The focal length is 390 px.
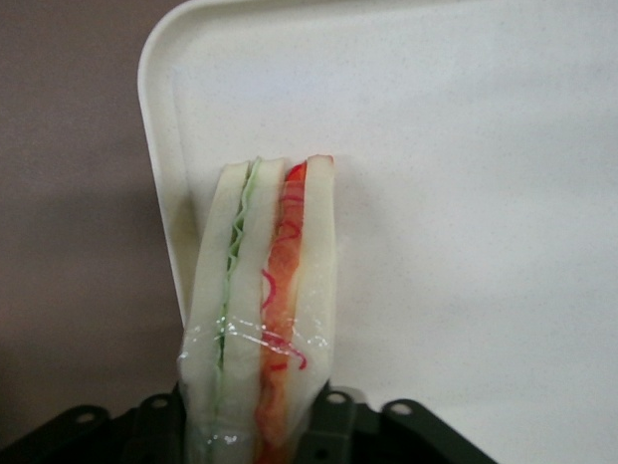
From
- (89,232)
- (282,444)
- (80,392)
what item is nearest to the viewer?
(282,444)

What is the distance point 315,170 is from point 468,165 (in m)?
0.07

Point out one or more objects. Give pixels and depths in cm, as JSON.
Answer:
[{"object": "sandwich", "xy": [263, 295], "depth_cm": 12.1}]

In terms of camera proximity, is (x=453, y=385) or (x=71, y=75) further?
(x=453, y=385)

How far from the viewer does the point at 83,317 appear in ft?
0.66

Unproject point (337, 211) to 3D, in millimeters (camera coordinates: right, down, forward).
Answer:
(13, -9, 181)

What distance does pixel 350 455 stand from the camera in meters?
0.09

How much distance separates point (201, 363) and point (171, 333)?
97 mm

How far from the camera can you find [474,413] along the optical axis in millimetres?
200

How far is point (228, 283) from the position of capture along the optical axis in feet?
0.41

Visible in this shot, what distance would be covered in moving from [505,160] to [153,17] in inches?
6.52

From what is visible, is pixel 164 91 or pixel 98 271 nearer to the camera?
pixel 164 91

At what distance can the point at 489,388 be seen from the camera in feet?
0.64

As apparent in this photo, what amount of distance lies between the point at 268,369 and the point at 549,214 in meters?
0.14

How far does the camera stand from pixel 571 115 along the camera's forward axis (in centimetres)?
16.5

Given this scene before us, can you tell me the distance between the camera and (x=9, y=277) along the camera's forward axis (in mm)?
199

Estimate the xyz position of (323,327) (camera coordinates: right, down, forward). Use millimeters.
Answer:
(5, 29, 119)

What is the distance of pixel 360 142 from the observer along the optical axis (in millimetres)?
173
